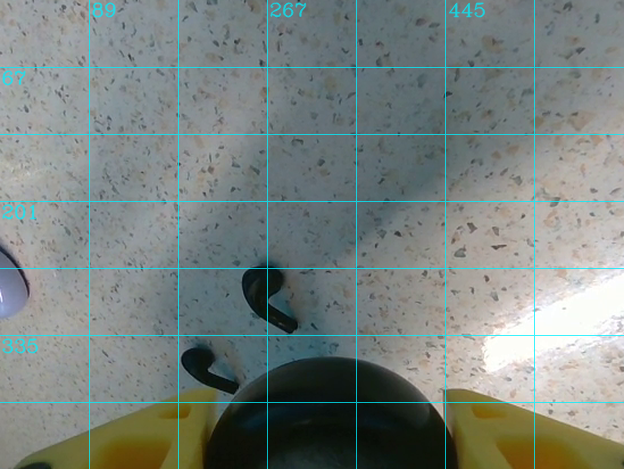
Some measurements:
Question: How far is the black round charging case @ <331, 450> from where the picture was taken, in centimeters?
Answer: 7.4

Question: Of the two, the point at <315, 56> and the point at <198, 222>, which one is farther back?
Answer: point at <198, 222>

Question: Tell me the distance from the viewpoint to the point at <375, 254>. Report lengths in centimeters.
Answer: 15.6

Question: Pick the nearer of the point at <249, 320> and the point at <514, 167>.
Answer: point at <514, 167>

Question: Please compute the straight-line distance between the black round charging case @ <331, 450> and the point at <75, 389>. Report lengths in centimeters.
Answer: 31.4

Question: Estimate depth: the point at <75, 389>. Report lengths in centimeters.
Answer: 32.4

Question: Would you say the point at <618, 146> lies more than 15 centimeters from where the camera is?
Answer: No

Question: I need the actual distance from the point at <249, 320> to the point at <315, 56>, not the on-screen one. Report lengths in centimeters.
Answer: 11.8

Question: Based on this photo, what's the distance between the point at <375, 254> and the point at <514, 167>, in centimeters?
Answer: 5.4

